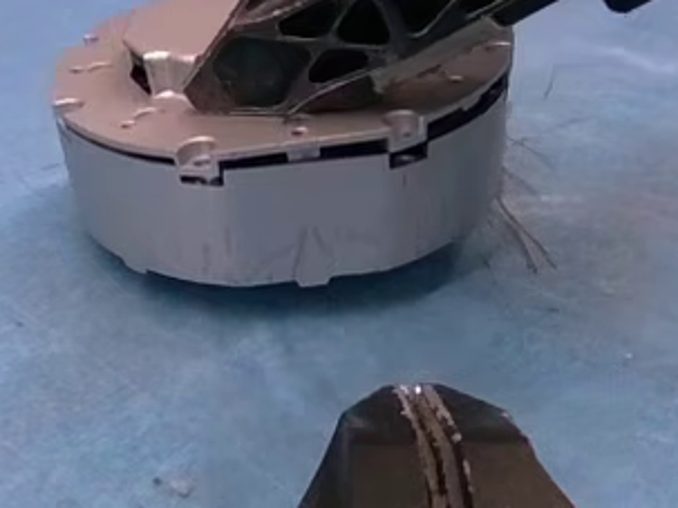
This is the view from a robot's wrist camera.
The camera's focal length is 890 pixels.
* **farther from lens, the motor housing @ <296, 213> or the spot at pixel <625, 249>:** the spot at pixel <625, 249>
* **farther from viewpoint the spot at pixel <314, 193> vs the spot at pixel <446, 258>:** the spot at pixel <446, 258>
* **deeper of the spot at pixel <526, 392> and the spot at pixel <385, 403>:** the spot at pixel <526, 392>
